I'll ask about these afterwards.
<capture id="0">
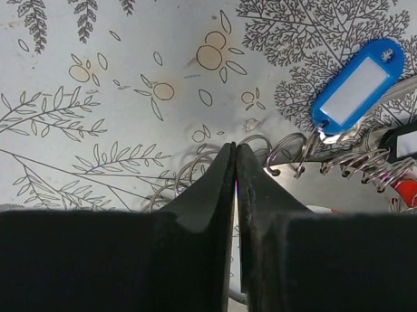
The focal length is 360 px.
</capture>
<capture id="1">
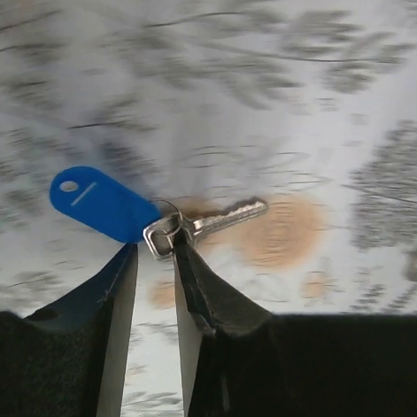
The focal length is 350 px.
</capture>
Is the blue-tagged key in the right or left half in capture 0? Right
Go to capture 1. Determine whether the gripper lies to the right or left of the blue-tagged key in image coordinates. Right
